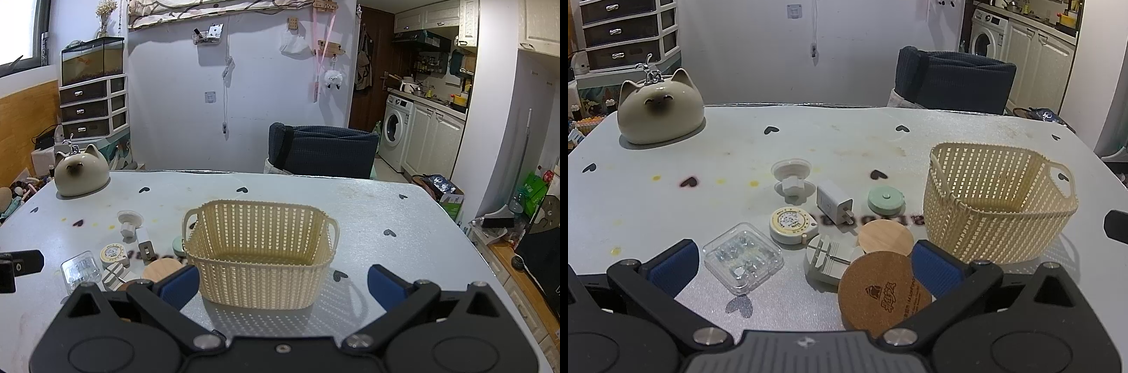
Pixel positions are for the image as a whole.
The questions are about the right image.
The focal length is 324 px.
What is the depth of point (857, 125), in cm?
63.3
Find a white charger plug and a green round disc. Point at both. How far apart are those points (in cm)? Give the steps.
White charger plug: pixel (834, 201), depth ≈ 39.7 cm
Green round disc: pixel (886, 200), depth ≈ 42.9 cm
Difference in the image plane ≈ 7.4 cm
Depth difference = 42.9 − 39.7 = 3.2 cm
Straight-line distance = √(difference in the image plane² + depth difference²) = √(7.4² + 3.2²) = 8.1 cm
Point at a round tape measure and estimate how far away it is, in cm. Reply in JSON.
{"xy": [791, 224], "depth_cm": 38.6}
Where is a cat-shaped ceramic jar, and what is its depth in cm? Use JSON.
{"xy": [660, 110], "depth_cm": 54.1}
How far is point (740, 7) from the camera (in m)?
1.126
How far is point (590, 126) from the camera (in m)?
0.923
